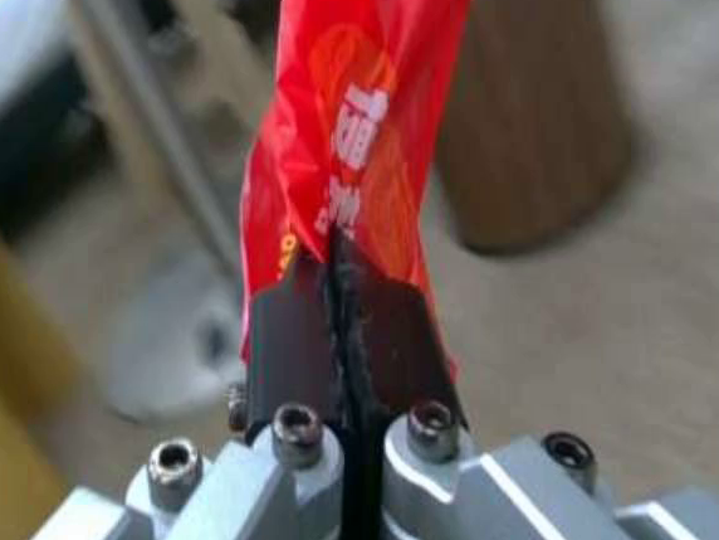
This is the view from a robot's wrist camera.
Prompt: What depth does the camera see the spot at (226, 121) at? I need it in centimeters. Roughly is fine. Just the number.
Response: 161

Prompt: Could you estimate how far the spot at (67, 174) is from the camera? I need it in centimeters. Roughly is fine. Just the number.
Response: 211

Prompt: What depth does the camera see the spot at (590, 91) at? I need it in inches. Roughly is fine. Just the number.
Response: 25

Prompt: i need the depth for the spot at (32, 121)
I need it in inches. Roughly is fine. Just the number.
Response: 76

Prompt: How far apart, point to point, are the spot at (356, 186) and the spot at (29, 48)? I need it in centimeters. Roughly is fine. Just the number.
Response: 207

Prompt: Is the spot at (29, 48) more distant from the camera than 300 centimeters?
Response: no

